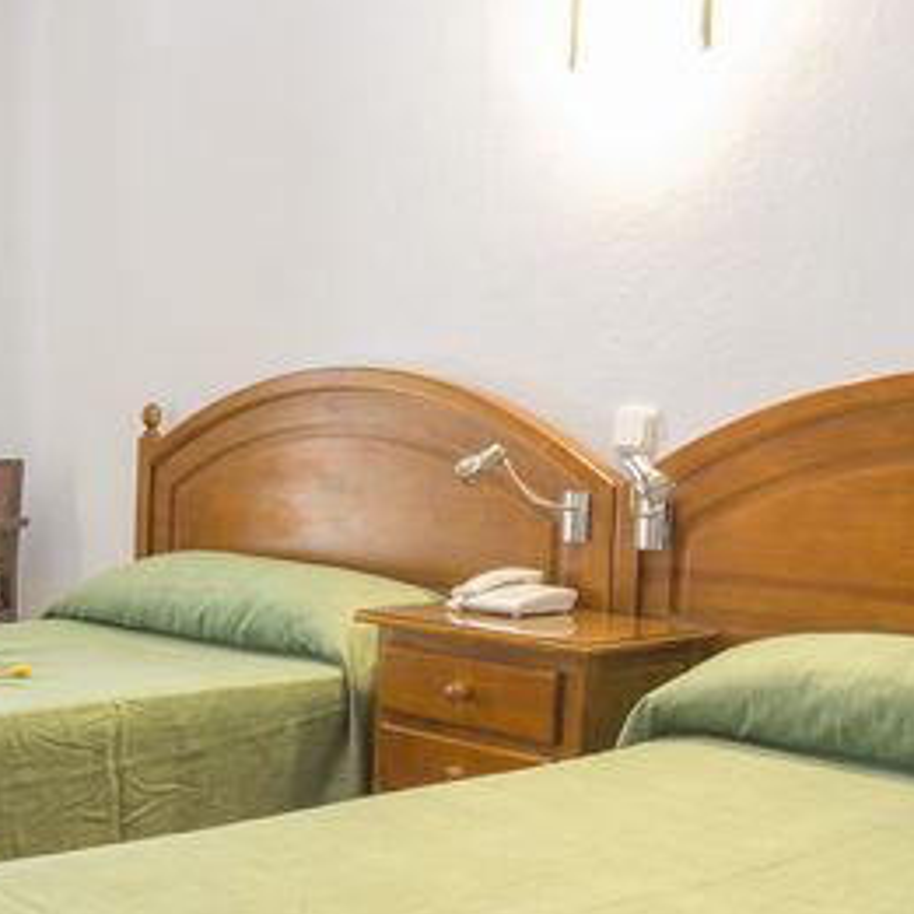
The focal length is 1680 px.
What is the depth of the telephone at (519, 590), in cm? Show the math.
Edge pixels: (449, 592), (578, 592)
Physical span across the line of sight ≈ 24.9 cm
Span in pixels = 578 - 449 = 129 px
Depth = focal length × physical span / span in pixels = 1680 × 24.9 / 129 = 324.3 cm
